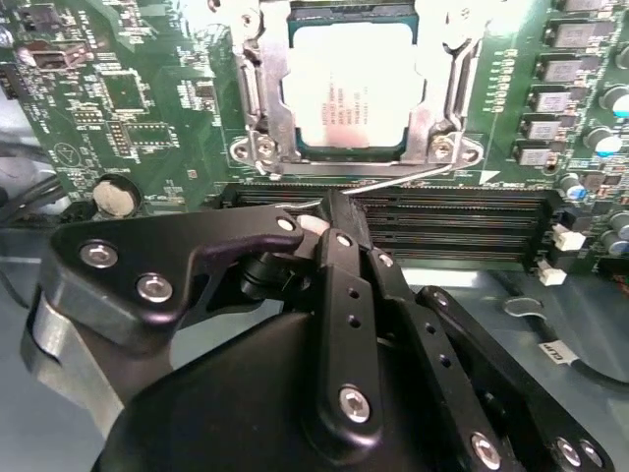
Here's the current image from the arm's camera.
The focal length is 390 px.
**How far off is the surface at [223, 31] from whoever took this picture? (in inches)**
5.5 in

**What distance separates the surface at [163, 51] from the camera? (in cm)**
14.6 cm

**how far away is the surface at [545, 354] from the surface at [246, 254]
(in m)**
0.137 m

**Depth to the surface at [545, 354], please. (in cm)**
16.1 cm

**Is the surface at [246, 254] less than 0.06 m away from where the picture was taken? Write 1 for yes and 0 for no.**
0

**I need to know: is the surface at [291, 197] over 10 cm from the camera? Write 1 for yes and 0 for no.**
1

